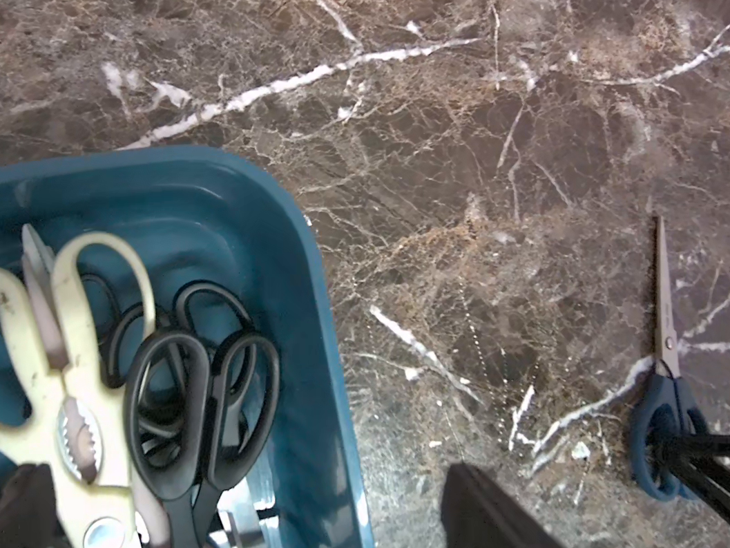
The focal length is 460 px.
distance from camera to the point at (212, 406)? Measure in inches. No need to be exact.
8 in
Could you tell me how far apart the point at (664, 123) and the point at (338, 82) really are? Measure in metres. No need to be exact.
0.26 m
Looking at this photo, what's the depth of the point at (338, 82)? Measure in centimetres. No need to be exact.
26 cm
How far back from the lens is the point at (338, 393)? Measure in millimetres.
182 mm
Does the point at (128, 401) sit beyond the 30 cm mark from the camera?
No
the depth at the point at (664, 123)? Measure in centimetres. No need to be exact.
39 cm
